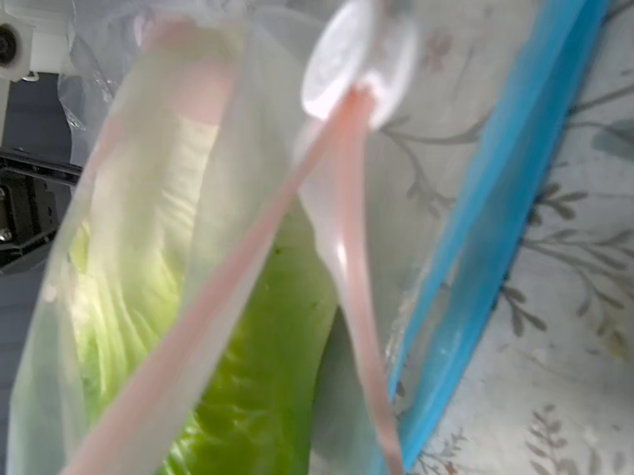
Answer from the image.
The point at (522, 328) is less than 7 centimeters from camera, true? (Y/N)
N

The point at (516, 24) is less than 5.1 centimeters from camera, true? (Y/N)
N

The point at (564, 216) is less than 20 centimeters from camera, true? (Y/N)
Y

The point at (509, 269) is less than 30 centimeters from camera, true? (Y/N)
Y

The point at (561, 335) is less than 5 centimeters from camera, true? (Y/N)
N

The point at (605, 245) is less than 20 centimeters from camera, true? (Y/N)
Y

